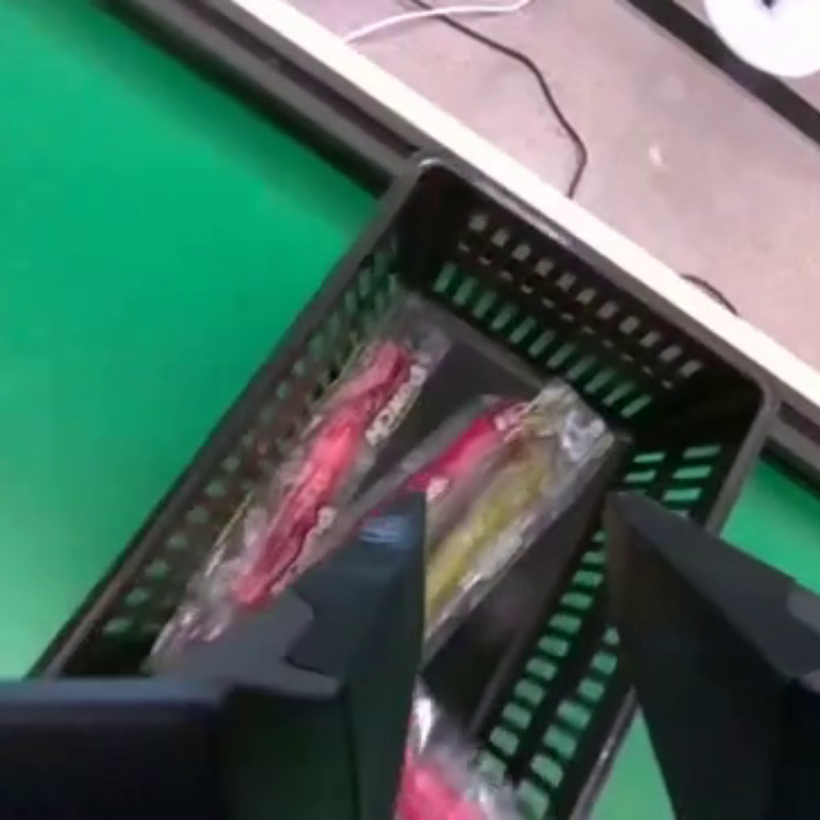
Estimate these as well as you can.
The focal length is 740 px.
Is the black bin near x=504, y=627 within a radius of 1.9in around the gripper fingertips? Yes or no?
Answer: No.
